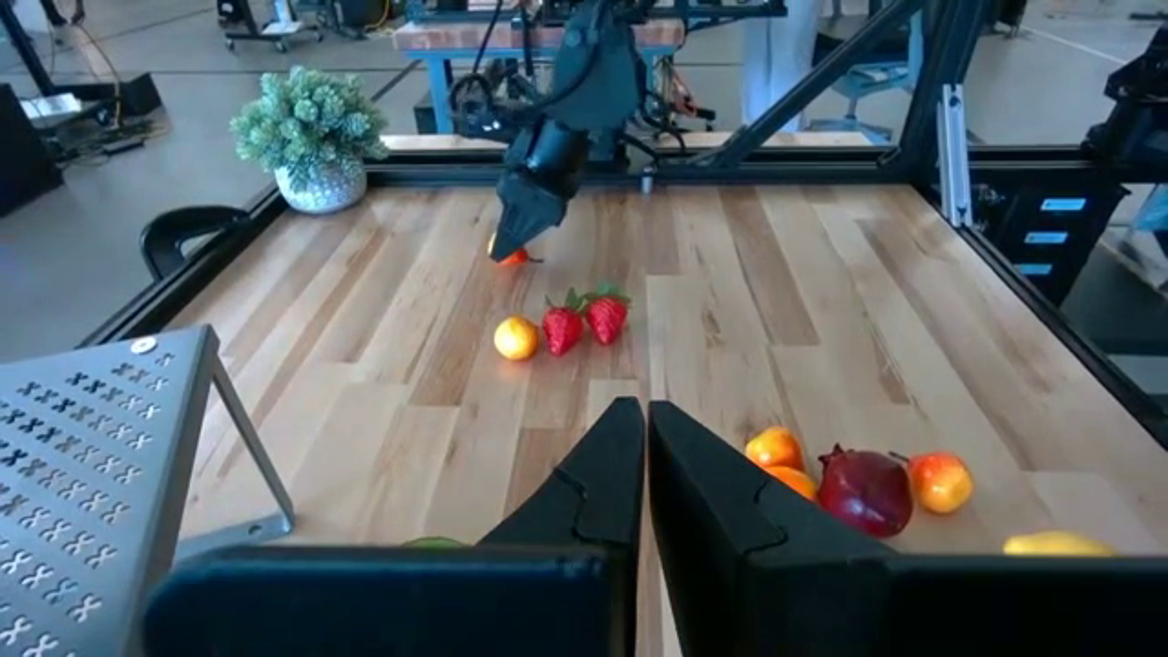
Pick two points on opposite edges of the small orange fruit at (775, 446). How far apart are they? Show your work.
Real span ≈ 3.0 cm
Edges: (747, 444), (800, 449)
Span in pixels = √((800 - 747)² + (449 - 444)²) = 53 px
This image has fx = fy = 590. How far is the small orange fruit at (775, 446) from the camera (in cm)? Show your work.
Depth = focal length × real span / span in pixels = 590 × 3.0 / 53 = 33.4 cm
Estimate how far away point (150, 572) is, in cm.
16.9
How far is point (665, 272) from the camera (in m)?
0.549
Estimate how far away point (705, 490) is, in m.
0.071
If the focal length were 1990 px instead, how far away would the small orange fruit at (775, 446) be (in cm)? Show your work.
Depth = focal length × real span / span in pixels = 1990 × 3.0 / 53 = 112.6 cm
